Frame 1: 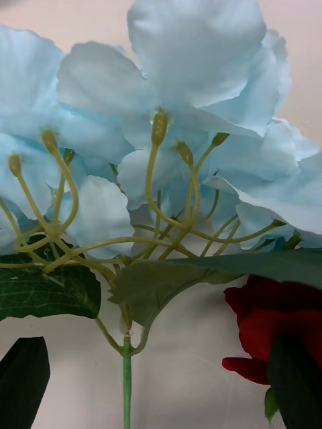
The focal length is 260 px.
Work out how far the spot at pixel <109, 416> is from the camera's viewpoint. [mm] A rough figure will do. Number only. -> 141
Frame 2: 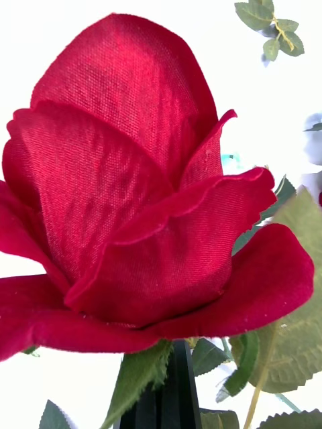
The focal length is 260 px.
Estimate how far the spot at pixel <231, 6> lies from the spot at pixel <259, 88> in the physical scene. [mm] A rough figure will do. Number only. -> 139
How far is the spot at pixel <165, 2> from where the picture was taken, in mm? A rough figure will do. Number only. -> 361
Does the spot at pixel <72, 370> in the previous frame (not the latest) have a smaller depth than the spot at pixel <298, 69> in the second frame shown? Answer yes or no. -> yes
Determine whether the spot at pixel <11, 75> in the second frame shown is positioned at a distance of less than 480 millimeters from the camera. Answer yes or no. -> yes
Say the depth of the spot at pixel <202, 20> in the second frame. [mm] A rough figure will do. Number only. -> 369
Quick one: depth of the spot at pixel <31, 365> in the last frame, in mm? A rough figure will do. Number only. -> 239
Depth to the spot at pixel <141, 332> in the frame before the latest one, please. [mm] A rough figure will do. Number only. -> 143
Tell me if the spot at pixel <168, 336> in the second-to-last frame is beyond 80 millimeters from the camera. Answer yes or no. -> yes
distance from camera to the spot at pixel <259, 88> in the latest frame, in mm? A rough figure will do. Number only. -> 365
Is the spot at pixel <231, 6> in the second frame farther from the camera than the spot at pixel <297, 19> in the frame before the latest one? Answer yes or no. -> yes
